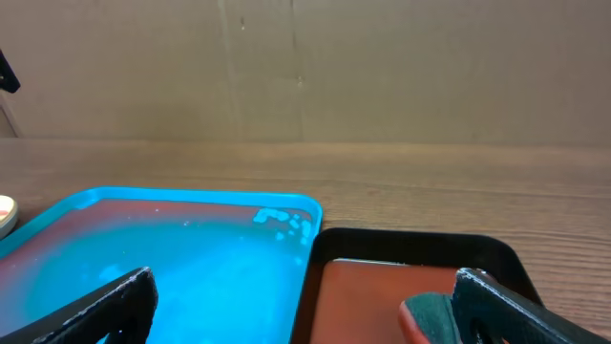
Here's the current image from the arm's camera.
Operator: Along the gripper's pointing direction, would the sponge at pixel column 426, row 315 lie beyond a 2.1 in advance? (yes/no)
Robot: yes
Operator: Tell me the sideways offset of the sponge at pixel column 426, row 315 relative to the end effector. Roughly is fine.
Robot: The TCP must translate sideways to align with the sponge at pixel column 426, row 315, by 4 in right.
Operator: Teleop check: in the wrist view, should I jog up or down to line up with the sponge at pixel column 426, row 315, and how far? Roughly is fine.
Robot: Seen from the wrist camera, the sponge at pixel column 426, row 315 sits off the gripper axis vertically, at 5 in down.
